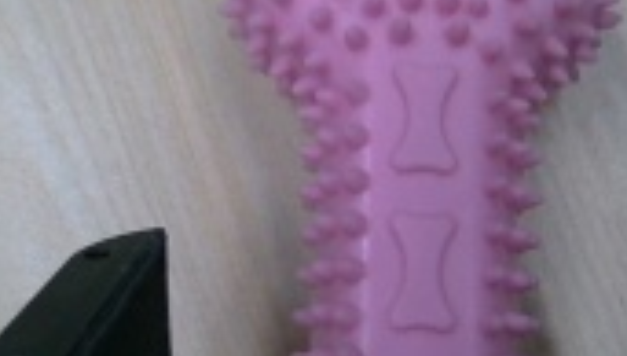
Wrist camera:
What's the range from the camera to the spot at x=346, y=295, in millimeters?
About 87 mm.
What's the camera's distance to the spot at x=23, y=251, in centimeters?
About 13 cm.
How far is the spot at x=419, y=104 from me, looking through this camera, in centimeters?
About 10 cm.
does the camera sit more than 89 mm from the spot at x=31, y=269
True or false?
True.
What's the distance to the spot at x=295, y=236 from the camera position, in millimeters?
About 131 mm.
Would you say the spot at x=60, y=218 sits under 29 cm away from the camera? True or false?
True.
